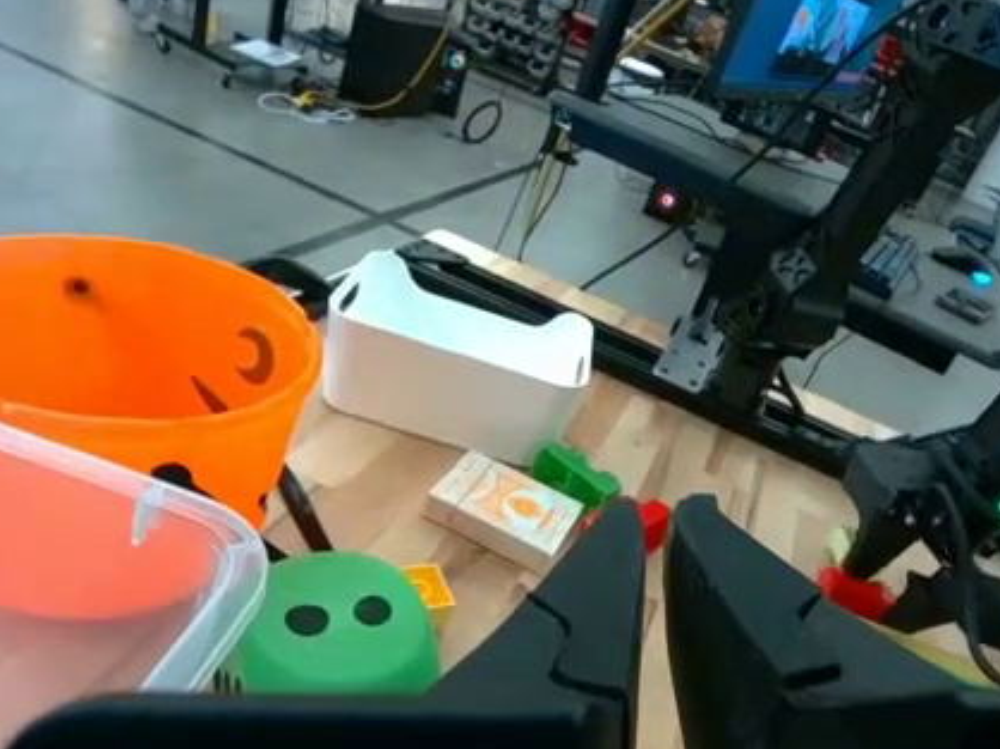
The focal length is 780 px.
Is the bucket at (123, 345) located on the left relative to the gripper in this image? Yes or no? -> Yes.
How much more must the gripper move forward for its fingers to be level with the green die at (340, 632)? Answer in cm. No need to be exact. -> The green die at (340, 632): 16 centimeters.
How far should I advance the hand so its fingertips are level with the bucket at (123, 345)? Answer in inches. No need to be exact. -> 13 inches ahead.
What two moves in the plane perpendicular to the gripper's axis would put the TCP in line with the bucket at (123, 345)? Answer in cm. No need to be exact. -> Move 27 centimeters to the left and 7 centimeters down.
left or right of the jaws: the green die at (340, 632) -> left
